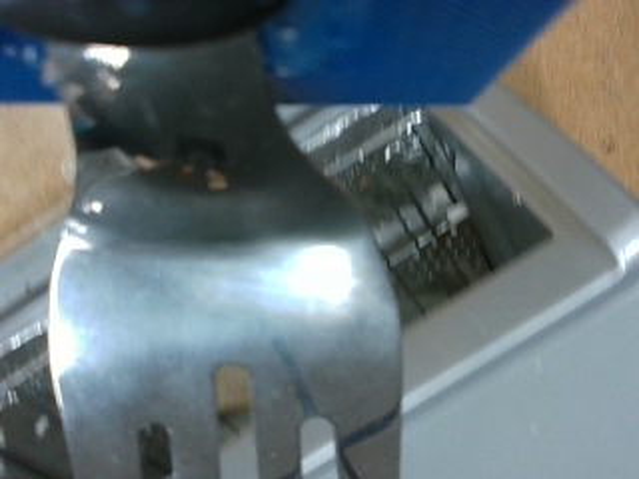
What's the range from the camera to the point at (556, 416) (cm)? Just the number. 22.5
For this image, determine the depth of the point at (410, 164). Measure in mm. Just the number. 350
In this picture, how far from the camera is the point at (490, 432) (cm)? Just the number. 21.9
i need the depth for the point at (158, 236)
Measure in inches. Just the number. 3.0
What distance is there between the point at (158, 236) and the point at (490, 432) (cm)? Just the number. 17.6
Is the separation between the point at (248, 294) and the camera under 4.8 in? yes
